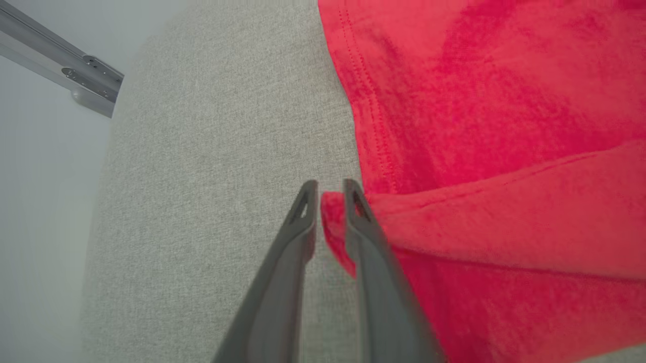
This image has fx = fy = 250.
The metal rail at (76, 75) lies at a distance from pixel (419, 60) of about 81 cm.
Of the metal rail at (76, 75) and pixel (194, 22), the one nearer the lens is pixel (194, 22).
Of pixel (592, 205) and pixel (64, 333), nearest the camera position is pixel (592, 205).
Between pixel (419, 60) and pixel (407, 224), the greater distance from the camera belongs to pixel (419, 60).
In this image, the depth of pixel (544, 114) is roughly 12 cm.
The camera's distance to pixel (480, 103) comes out to 13 cm.
The real-world distance between pixel (194, 22) and pixel (480, 103) is approximately 29 cm.
